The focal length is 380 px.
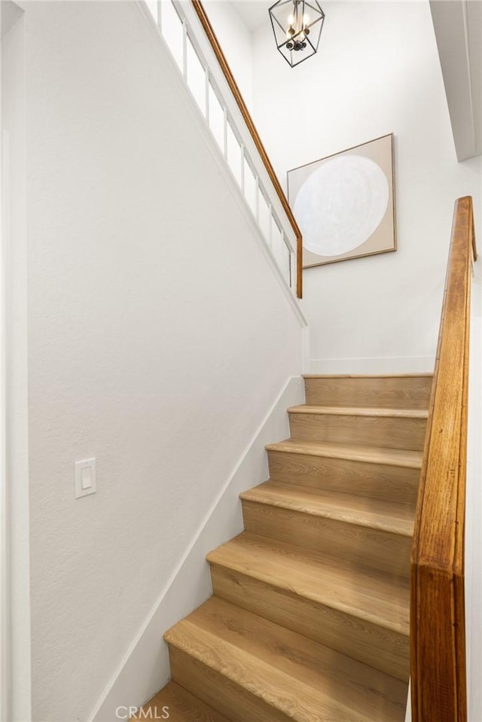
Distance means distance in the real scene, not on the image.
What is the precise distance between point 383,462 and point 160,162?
1.61 m

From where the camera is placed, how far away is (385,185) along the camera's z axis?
9.81 ft

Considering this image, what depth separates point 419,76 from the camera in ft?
9.46

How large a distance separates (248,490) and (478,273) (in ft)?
6.03

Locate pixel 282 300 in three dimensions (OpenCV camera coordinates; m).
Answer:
(0.27, -0.40, 2.48)

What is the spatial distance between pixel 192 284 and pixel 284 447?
0.99 meters

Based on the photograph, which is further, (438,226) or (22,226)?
(438,226)

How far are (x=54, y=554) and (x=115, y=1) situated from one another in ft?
6.35

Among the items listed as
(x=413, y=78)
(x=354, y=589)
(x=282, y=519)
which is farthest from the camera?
(x=413, y=78)

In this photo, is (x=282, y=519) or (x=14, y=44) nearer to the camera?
(x=14, y=44)

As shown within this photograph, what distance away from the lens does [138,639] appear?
1363mm

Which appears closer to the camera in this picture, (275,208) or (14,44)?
(14,44)

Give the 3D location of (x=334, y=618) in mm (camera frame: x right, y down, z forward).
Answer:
(321, 889, 1318)

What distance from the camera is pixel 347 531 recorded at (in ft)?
5.11

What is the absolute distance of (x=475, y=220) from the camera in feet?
8.57

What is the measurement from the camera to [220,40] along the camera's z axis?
3.27 m

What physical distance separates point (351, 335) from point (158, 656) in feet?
8.29

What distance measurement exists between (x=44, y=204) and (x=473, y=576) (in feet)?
4.89

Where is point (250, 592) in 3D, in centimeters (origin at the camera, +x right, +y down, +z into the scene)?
(4, 93, 154)

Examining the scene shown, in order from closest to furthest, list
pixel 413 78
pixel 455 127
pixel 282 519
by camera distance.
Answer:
1. pixel 282 519
2. pixel 455 127
3. pixel 413 78

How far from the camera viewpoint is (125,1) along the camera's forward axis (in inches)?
57.1

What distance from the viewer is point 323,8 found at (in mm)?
3307

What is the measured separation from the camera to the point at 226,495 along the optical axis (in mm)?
1818
